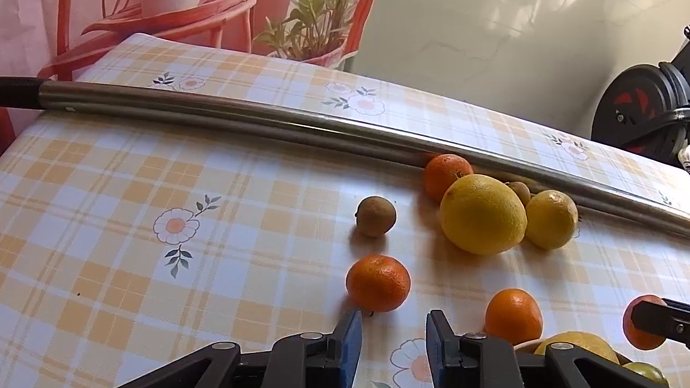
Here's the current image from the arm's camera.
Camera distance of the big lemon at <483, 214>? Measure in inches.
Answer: Maybe 10.0 inches.
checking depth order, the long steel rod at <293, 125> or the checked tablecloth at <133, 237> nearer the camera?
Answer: Closer: the checked tablecloth
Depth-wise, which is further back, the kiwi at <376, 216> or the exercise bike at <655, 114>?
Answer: The exercise bike sits farther back.
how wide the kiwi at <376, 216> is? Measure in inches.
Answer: Around 1.1 inches, I'd say.
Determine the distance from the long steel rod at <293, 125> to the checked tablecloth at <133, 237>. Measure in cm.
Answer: They're about 15.0 centimeters apart.
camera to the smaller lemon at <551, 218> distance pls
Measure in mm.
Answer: It's roughly 292 millimeters from the lens.
